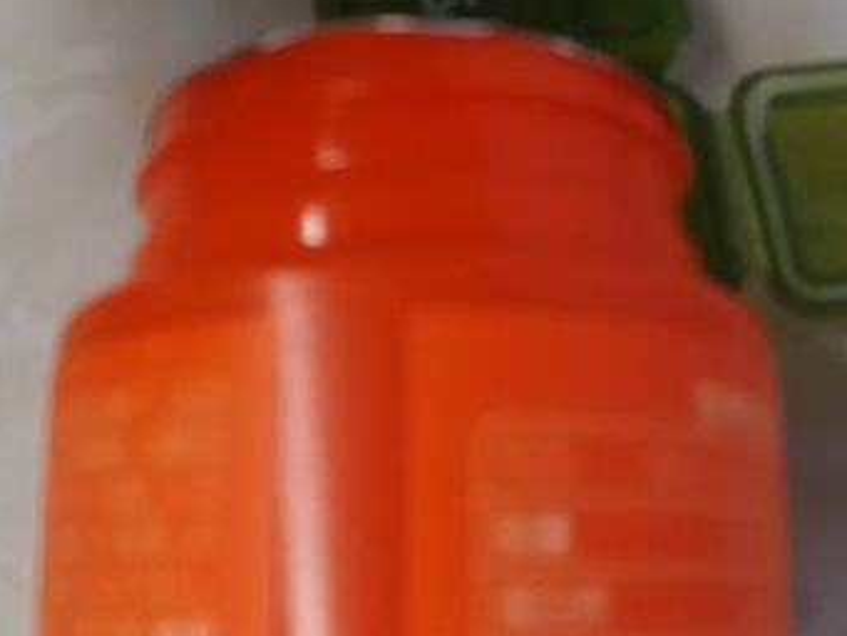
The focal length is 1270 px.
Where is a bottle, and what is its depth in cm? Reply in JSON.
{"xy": [416, 488], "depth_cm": 6.3}
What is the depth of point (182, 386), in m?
0.07
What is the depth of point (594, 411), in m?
0.07
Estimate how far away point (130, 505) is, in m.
0.07
